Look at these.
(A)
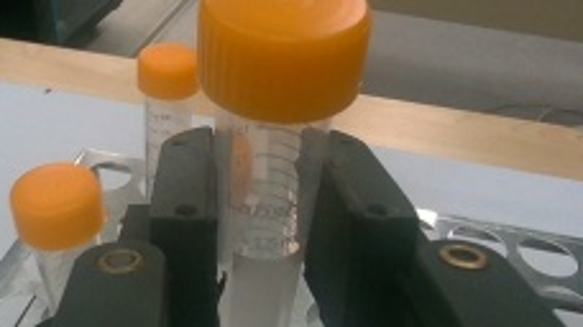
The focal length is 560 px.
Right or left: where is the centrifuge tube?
left

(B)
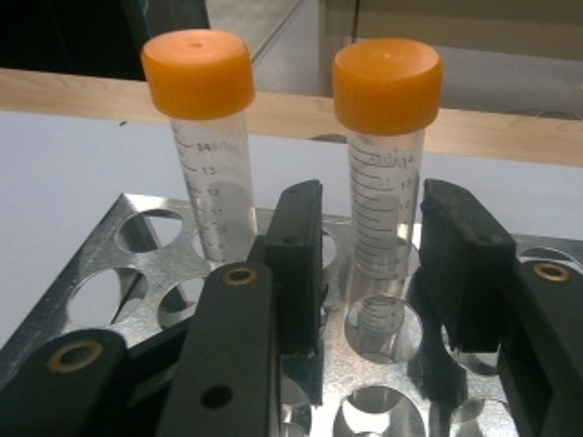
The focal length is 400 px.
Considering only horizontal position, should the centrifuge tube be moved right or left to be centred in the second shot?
left

